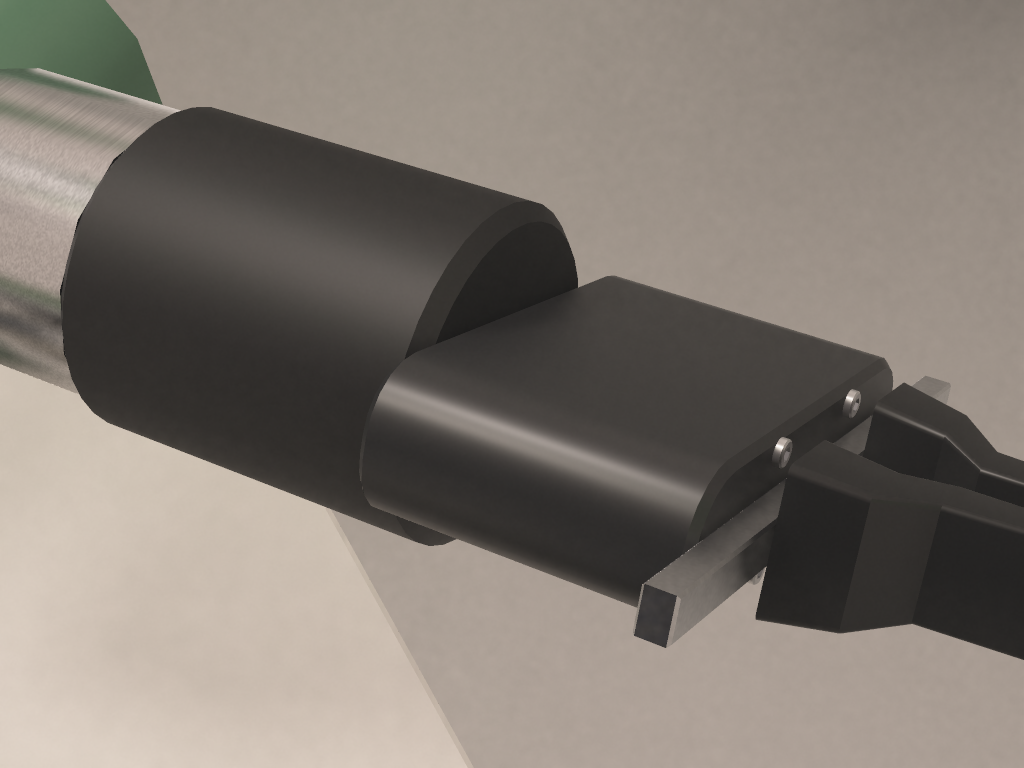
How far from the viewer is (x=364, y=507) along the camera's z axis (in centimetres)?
34.0

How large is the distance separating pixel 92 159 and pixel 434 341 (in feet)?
0.269

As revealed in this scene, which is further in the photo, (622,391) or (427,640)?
(427,640)

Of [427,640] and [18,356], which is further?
[427,640]

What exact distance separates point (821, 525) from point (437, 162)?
152.3 cm

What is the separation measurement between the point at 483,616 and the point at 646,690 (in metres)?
0.133

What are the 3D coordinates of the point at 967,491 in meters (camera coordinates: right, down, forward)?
(0.072, 0.017, 0.304)

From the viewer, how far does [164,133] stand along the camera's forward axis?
0.357 metres

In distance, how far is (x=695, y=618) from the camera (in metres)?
0.275

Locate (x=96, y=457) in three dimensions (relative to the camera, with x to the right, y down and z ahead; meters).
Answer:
(-0.124, 0.022, 0.576)

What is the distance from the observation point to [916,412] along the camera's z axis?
33.0 cm

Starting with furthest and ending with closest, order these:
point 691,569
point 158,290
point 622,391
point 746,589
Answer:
point 746,589 → point 158,290 → point 622,391 → point 691,569

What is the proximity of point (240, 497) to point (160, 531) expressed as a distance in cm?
2.5

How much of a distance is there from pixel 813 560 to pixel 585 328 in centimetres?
6.6

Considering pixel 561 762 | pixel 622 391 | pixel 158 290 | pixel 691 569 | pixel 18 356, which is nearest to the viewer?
pixel 691 569

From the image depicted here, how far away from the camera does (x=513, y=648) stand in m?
1.385

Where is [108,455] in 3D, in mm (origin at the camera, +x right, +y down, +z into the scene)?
(-120, 21, 576)

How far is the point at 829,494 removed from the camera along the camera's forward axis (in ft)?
0.962

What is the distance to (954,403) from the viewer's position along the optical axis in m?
1.565

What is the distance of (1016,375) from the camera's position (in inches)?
62.53

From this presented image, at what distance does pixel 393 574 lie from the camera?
1435 mm

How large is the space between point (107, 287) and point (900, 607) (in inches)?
5.91
